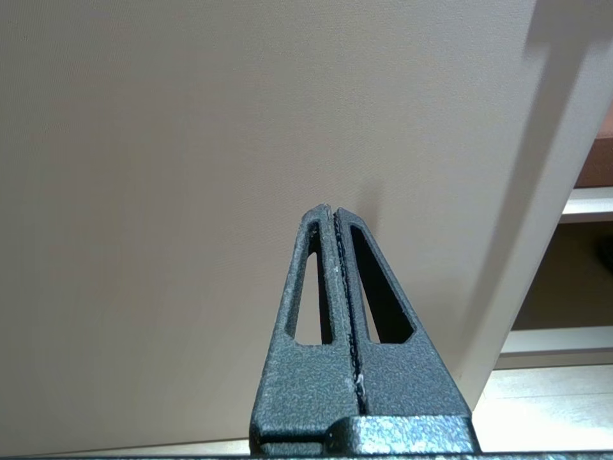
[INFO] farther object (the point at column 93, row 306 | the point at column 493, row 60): The point at column 93, row 306
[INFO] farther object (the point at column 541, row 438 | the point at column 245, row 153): The point at column 541, row 438
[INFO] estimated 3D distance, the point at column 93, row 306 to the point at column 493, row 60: 20.8 inches
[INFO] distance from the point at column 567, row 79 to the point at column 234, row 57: 11.6 inches
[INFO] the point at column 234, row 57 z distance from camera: 13.6 inches
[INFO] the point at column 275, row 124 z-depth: 15.2 inches
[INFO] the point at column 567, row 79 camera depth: 14.7 inches
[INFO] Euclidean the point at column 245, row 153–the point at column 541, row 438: 29.9 inches
